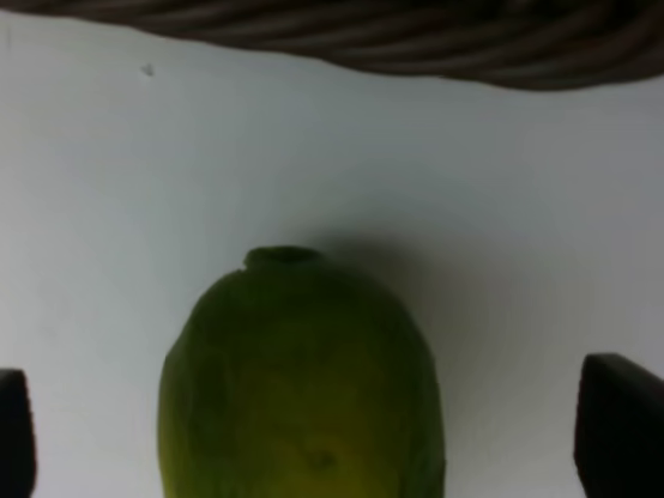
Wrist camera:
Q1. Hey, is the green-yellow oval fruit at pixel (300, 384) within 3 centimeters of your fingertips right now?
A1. yes

